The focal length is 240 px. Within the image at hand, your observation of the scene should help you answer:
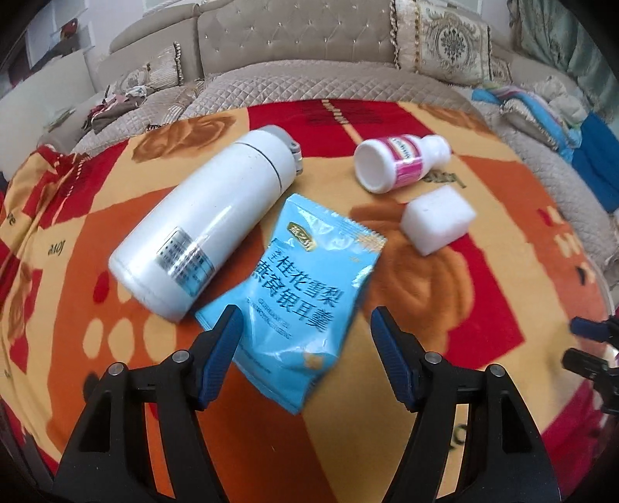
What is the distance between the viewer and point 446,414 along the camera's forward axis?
0.047 meters

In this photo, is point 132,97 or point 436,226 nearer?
point 436,226

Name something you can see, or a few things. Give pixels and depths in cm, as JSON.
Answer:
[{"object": "white block", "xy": [437, 217], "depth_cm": 15.3}, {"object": "blue snack packet", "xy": [298, 286], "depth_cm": 13.6}, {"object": "quilted sofa", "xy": [310, 81], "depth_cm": 75.0}, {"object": "pink label", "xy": [399, 159], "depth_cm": 17.6}, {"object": "patterned blanket", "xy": [445, 310], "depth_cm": 14.7}, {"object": "white thermos", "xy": [205, 217], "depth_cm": 13.5}]

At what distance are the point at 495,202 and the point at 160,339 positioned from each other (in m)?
0.350

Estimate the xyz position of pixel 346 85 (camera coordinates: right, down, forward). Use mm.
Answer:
(154, -642, 744)

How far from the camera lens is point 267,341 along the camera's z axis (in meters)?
0.117

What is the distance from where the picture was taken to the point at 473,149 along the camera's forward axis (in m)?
0.269

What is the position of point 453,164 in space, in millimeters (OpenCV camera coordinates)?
(184, -111, 243)

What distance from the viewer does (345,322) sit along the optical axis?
125 mm

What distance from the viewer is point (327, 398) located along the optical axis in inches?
4.77

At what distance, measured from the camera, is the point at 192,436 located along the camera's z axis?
0.042 meters

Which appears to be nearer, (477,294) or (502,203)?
(477,294)

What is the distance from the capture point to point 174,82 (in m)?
0.963

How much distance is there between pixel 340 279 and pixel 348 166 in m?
0.144

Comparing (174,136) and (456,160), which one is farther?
(174,136)

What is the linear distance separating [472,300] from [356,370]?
106 mm

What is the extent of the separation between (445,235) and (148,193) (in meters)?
0.306

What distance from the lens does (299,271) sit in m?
0.142
